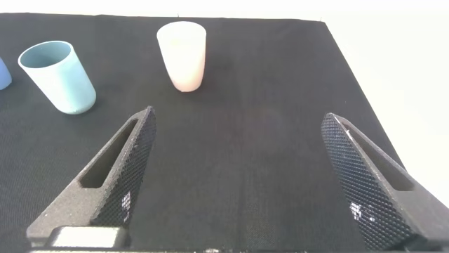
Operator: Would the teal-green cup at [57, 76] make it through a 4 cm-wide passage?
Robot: no
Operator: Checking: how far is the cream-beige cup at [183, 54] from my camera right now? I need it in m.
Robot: 0.381
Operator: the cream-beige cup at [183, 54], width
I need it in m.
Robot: 0.074
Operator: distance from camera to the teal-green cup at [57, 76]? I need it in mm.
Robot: 346
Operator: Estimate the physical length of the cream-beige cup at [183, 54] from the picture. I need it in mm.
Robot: 127
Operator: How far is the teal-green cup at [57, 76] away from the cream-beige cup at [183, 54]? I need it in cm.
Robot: 19.5
